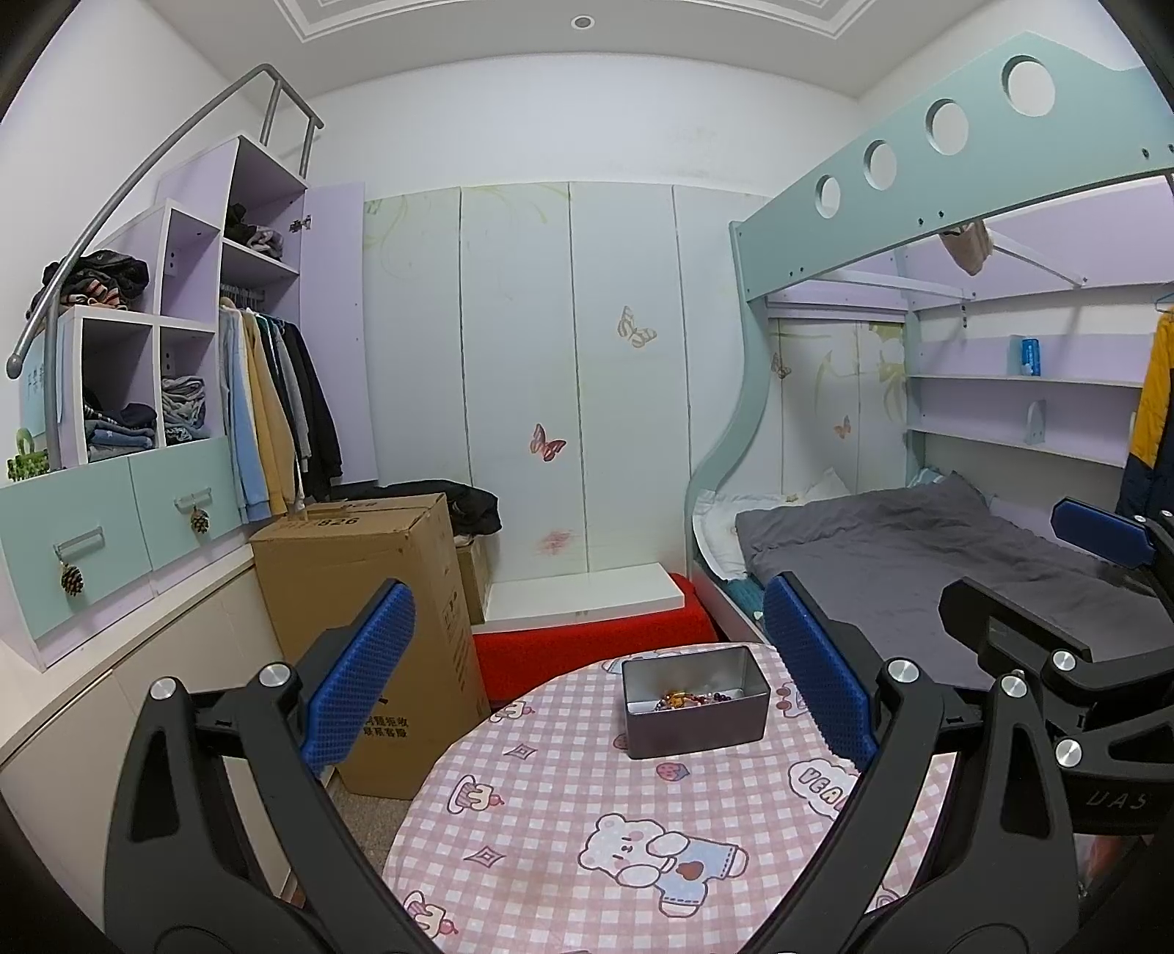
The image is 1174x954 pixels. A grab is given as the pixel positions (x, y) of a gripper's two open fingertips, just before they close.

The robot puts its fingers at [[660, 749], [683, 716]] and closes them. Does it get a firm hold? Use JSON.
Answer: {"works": true}

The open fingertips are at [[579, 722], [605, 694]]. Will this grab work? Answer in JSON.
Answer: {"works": false, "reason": "misses"}

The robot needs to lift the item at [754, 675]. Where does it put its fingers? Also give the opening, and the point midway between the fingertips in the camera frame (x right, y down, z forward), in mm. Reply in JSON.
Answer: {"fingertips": [[735, 693], [776, 688]], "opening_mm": 46, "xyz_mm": [174, 250, 407]}

